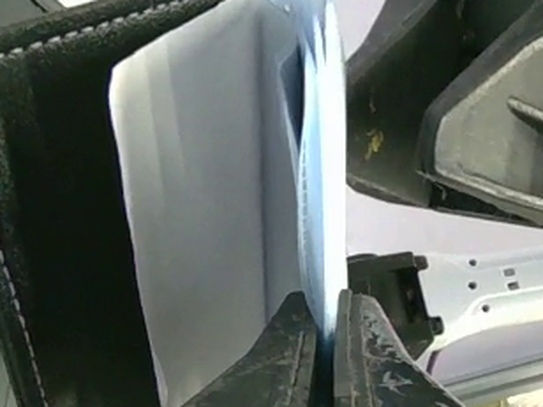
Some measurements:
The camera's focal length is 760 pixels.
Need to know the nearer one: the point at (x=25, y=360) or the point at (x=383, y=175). Between the point at (x=25, y=360) and the point at (x=383, y=175), the lens is nearest to the point at (x=25, y=360).
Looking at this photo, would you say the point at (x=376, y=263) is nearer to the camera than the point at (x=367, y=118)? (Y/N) N
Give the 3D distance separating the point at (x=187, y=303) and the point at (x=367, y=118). Taking depth into account, the point at (x=187, y=303) and the point at (x=367, y=118) are 8.0 centimeters apart.
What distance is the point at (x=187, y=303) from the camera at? In camera coordinates, the point at (x=187, y=303) has a depth of 13.7 centimeters.
